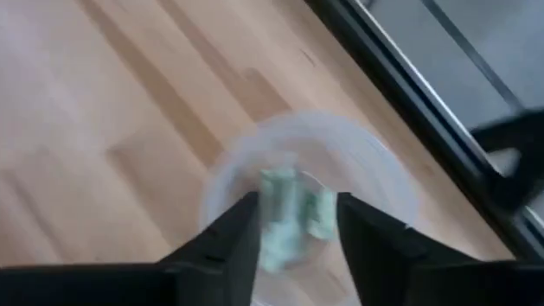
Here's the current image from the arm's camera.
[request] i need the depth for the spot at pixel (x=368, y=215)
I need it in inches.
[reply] approx. 3.3 in
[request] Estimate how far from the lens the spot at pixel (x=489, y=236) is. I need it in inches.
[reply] approx. 8.2 in
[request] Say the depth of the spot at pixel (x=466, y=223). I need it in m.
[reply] approx. 0.206 m
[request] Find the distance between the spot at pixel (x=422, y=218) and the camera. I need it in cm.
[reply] approx. 20.0 cm
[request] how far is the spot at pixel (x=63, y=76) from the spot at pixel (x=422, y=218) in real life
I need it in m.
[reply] approx. 0.258 m
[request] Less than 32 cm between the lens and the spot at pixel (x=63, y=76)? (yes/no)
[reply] yes
